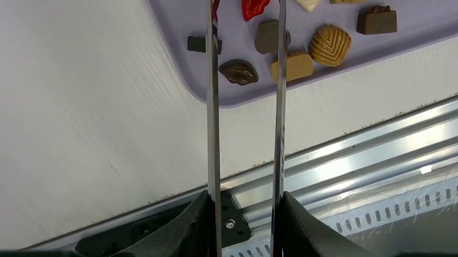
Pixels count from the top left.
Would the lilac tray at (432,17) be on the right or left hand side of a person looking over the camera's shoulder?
right
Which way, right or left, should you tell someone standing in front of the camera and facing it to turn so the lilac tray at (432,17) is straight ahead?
left
